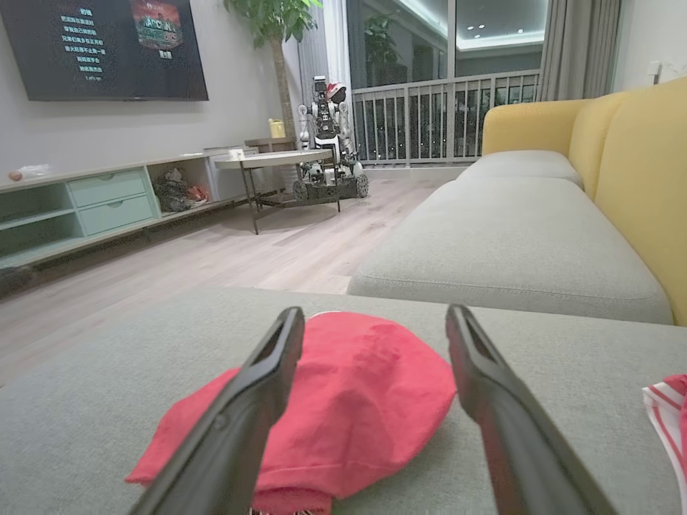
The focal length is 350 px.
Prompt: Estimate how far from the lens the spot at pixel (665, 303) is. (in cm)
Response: 50.4 centimetres

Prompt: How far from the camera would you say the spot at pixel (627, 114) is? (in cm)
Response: 102.8 centimetres

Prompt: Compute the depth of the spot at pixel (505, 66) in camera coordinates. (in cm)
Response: 339.6 centimetres

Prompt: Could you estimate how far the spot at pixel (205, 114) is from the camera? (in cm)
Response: 296.2 centimetres

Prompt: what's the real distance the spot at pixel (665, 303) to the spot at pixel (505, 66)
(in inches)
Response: 142.2 inches

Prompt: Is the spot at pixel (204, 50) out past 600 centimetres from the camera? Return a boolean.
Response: false

